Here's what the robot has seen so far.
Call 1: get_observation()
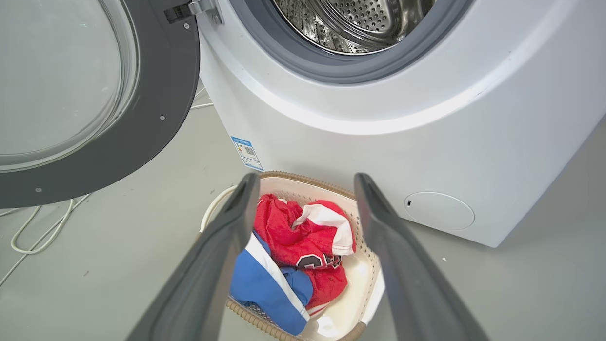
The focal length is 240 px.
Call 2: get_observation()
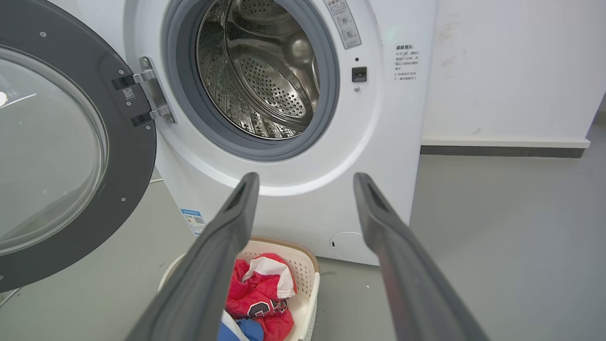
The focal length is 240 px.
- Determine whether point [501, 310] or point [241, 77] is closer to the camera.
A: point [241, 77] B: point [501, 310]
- B
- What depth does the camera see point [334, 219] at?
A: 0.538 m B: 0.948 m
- A
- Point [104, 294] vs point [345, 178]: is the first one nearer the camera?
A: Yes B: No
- B
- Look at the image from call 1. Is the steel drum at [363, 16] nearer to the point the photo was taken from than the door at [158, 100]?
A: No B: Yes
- A
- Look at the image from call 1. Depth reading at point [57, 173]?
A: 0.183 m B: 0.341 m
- B
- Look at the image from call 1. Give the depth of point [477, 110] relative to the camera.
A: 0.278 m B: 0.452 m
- A
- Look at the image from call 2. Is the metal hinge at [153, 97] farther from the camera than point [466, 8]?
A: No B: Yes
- A
